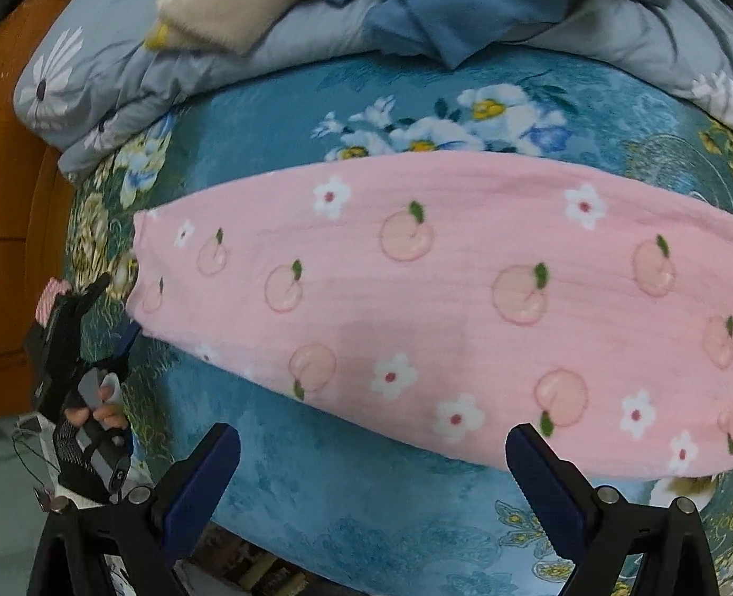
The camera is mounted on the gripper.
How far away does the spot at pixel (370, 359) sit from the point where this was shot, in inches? 10.1in.
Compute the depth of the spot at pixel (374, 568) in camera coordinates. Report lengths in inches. 10.5in.
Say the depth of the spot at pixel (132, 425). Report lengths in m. 0.430m.
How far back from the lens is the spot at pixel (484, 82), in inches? 9.4in.
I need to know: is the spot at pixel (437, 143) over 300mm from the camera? No.
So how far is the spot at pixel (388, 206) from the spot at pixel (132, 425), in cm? 54.9cm.
